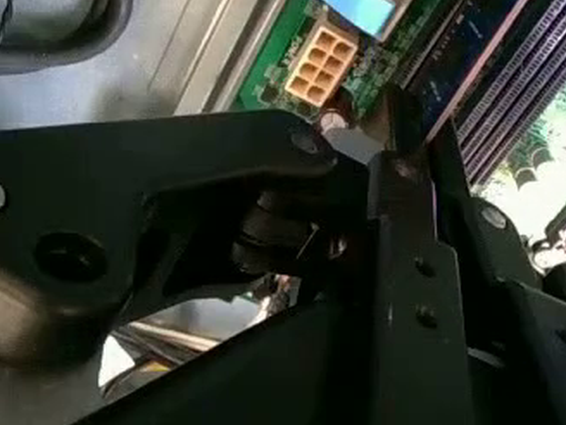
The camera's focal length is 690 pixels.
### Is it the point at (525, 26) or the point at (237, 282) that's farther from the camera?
the point at (525, 26)

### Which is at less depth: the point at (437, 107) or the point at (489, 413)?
the point at (489, 413)

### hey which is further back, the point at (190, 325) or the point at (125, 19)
the point at (190, 325)

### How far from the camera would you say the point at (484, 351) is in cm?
approximately 9.0 cm

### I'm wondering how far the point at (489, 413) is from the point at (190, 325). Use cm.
approximately 17.2 cm

